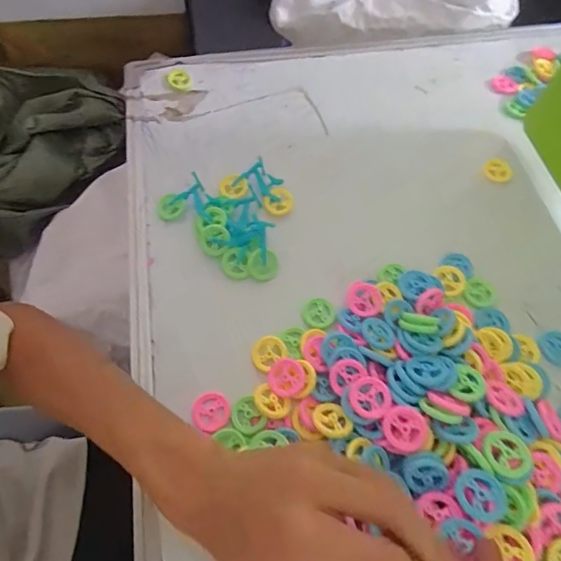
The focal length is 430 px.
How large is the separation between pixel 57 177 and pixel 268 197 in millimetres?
639

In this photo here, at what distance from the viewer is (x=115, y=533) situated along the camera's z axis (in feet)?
1.437

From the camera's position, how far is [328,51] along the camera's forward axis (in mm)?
549

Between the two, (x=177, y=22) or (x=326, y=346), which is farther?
(x=177, y=22)

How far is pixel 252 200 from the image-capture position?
1.397 ft

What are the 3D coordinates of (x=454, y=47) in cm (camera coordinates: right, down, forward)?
(23.7, -32.3, 57.0)

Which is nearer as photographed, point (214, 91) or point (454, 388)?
point (454, 388)

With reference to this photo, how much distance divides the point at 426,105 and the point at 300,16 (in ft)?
0.877

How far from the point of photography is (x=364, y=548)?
0.205m

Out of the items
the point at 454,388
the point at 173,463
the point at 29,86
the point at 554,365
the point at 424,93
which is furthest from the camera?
the point at 29,86

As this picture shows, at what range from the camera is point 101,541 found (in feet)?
1.416

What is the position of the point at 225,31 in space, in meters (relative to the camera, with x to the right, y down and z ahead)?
(-0.137, -0.620, 0.988)

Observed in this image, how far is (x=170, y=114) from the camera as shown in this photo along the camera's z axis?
1.586 ft

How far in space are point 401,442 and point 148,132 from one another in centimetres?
40.1

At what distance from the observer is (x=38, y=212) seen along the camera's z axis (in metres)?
0.821

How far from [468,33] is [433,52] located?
71 millimetres

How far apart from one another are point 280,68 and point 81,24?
0.848 meters

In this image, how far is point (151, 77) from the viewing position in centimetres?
51.1

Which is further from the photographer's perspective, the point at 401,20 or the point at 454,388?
the point at 401,20

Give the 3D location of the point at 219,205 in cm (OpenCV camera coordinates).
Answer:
(-6.2, -7.6, 41.5)

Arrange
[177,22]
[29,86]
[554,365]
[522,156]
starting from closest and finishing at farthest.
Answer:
[554,365]
[522,156]
[29,86]
[177,22]

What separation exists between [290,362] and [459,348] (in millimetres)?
136

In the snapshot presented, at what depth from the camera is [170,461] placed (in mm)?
272
